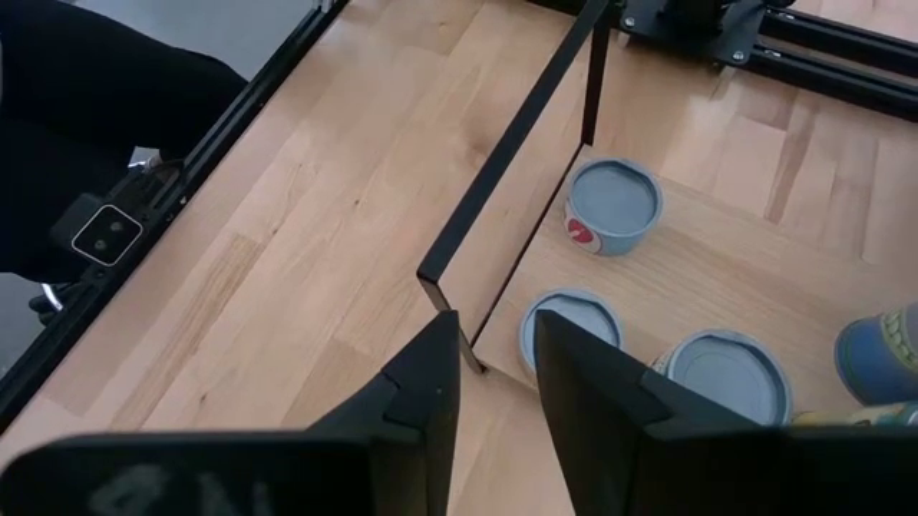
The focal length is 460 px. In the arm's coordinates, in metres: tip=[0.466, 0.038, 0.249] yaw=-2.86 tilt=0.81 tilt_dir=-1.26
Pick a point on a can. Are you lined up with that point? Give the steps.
Can: at (887, 356)
Going straight down, the gripper lands at: (484, 431)
Gap right in the picture ≈ 0.238 m
Gap up in the picture ≈ 0.035 m
Picture right, in the arm's axes = (cos(yaw), sin(yaw)) = (cos(-2.86), sin(-2.86)) = (-0.961, -0.278)
Picture up, in the arm's axes = (-sin(yaw), cos(yaw)) = (0.278, -0.961)
Move = gap right × picture right + gap up × picture up = 0.238 × (-0.961, -0.278) + 0.035 × (0.278, -0.961) = (-0.219, -0.100) m
Target = tip + move = (0.466, 0.038) + (-0.219, -0.100) = (0.247, -0.062) m
Distance to move = √((-0.219)² + (-0.100)²) = 0.241 m
Lined up (within 0.02 m)? 0.241 ≥ 0.02, so no
